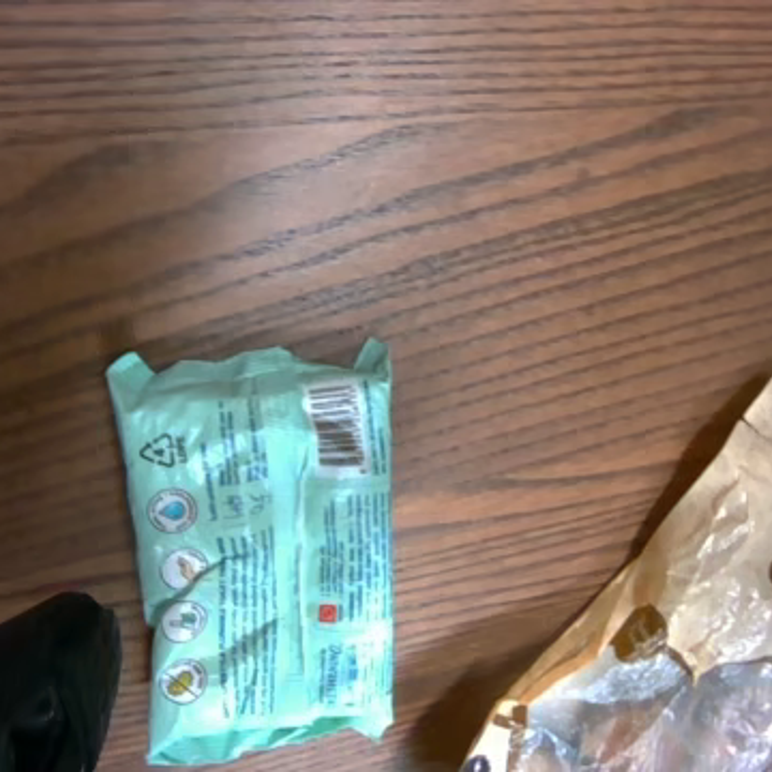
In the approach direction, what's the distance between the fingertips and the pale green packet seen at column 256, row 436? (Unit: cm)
9.7 centimetres
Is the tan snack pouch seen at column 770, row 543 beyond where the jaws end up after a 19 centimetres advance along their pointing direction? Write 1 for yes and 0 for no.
0
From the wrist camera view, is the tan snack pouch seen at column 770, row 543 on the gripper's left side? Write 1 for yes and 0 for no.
0
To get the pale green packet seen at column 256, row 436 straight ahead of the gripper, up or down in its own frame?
Down
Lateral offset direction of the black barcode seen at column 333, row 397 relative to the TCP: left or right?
Left
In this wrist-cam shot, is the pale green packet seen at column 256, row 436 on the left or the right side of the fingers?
Left
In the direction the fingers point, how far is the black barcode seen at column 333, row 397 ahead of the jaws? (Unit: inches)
4.3 inches
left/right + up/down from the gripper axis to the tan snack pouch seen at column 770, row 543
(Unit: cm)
Right 12.2 centimetres, then down 9.2 centimetres
